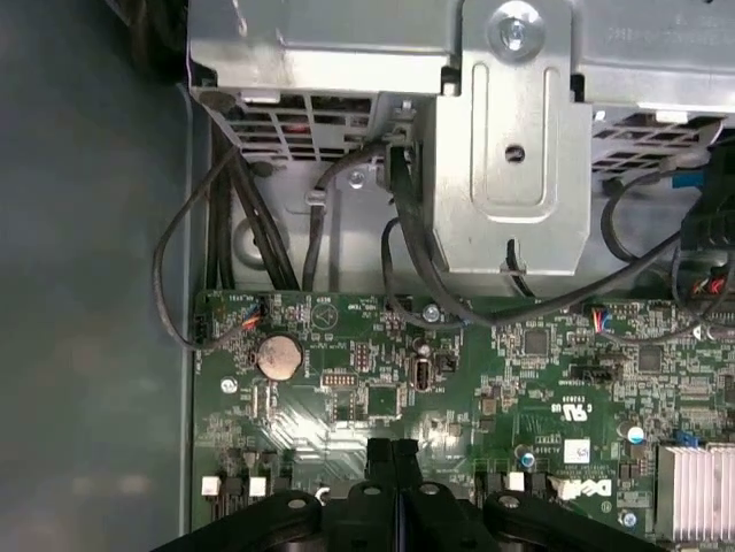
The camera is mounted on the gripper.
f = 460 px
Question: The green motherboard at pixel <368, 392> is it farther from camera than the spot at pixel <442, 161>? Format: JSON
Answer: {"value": true}

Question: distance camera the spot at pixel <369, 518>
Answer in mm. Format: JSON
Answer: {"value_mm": 98}

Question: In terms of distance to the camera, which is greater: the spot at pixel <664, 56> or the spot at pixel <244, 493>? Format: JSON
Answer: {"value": "spot at pixel <244, 493>"}

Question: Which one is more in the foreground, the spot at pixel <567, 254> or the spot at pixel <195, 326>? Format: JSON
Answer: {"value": "spot at pixel <567, 254>"}

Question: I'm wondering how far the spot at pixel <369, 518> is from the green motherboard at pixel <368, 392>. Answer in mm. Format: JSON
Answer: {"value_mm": 117}

